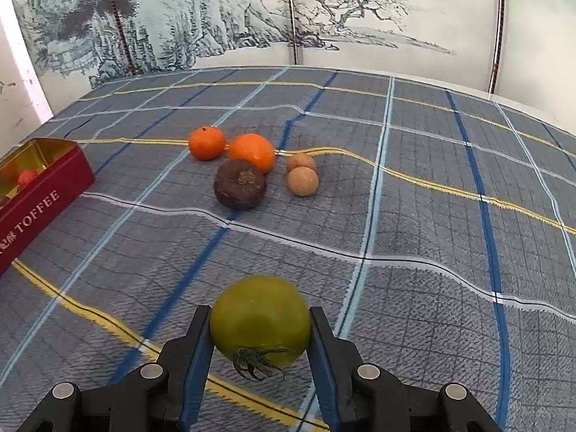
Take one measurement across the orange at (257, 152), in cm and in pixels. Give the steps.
True span: about 4.1 cm
Opposite edges: (232, 140), (274, 160)
Apparent span = sqrt((274 - 232)^2 + (160 - 140)^2) = 47 px
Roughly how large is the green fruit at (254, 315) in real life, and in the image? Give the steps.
True span: about 3.6 cm
Opposite edges: (229, 286), (293, 361)
Apparent span = sqrt((293 - 229)^2 + (361 - 286)^2) = 99 px
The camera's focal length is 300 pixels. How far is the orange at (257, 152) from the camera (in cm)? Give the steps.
Distance from the camera = focal length * true span / apparent span = 300 * 4.1 / 47 = 26.2 cm
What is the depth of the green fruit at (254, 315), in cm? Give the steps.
Distance from the camera = focal length * true span / apparent span = 300 * 3.6 / 99 = 10.9 cm
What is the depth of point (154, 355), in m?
0.163
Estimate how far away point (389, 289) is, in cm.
17.4
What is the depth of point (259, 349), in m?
0.100
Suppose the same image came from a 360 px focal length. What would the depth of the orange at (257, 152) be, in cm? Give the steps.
Distance from the camera = focal length * true span / apparent span = 360 * 4.1 / 47 = 31.4 cm
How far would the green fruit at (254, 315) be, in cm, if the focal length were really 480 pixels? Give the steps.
Distance from the camera = focal length * true span / apparent span = 480 * 3.6 / 99 = 17.5 cm
